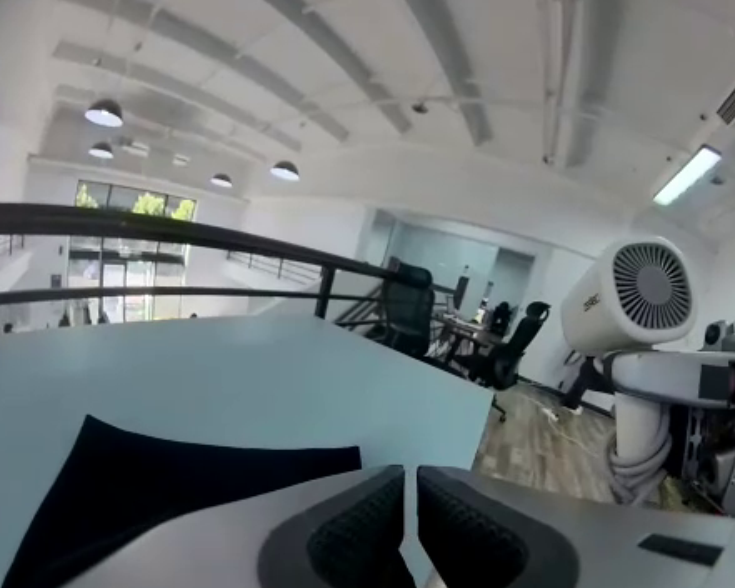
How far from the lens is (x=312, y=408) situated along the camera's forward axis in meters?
0.44

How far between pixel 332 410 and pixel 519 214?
4.37m

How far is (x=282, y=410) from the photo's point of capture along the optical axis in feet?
1.36

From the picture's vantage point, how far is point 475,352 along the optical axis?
6.902 ft

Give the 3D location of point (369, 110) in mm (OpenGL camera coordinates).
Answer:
(-77, 3365, -4304)

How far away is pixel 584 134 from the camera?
2464 mm

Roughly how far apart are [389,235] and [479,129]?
3.27 meters

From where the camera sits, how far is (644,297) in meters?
0.09

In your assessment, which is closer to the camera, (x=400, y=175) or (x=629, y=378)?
(x=629, y=378)

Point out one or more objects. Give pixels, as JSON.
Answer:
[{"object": "dark bag", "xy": [144, 487]}]

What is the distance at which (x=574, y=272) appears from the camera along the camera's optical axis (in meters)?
3.17

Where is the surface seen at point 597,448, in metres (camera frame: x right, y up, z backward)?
(2.352, -1.537, -1.620)

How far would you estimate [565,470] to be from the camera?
129.7 centimetres

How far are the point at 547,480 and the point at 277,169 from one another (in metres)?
5.72

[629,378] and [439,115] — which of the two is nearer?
[629,378]

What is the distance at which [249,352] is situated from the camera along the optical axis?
0.62m

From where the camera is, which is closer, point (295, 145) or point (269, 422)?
point (269, 422)

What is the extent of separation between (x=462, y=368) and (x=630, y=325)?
2343 millimetres
